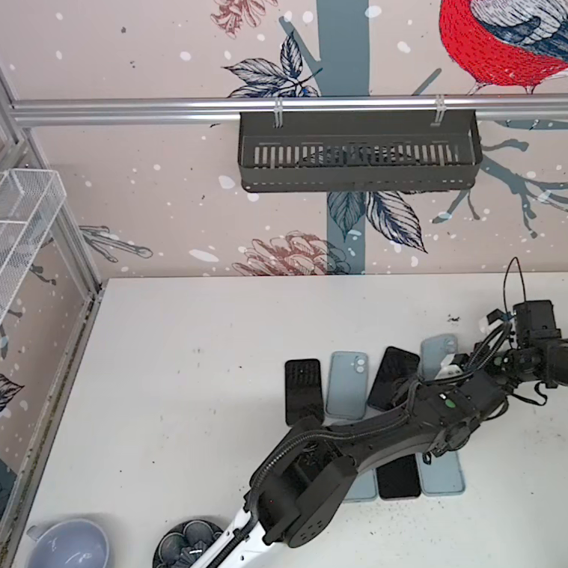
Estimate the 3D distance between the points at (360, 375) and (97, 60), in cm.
72.7
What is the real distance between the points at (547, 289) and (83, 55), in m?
1.039
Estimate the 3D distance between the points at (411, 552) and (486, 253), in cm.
69.3
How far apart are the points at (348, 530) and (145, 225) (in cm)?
76.5
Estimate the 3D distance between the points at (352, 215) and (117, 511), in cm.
73.4
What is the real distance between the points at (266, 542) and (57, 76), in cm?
84.1
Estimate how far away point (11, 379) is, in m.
0.989
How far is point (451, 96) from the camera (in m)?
0.966
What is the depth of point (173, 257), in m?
1.246
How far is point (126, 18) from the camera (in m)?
0.879
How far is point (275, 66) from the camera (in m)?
0.941
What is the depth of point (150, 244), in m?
1.225
